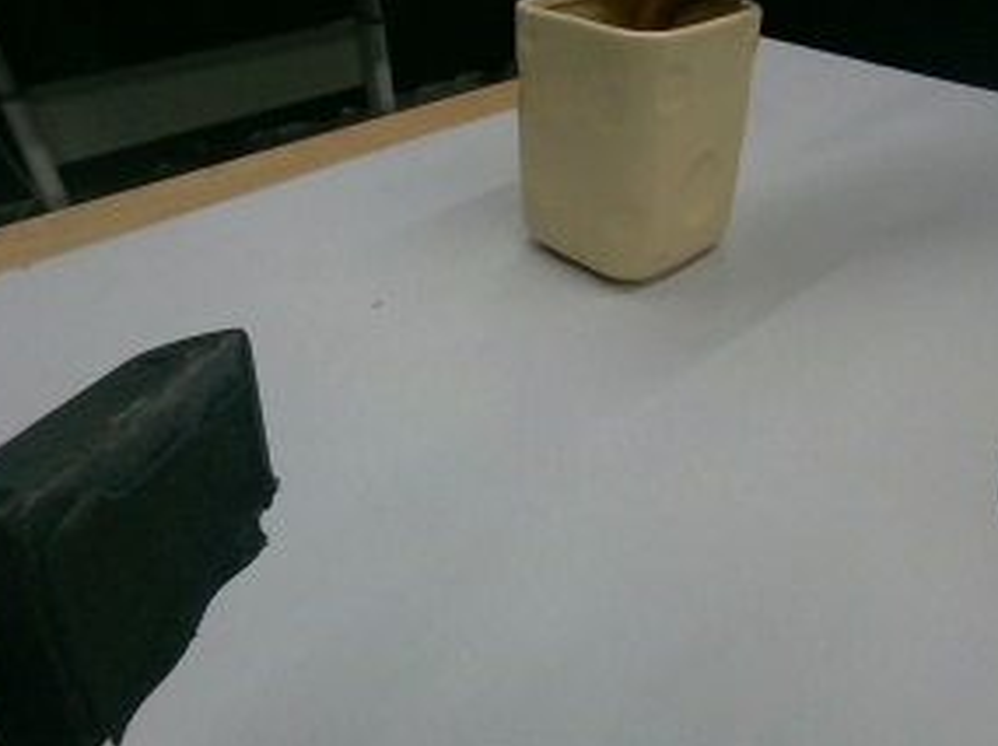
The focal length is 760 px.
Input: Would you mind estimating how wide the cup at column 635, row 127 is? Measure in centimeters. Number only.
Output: 9.9
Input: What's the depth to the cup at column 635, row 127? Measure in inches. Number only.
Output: 11.7
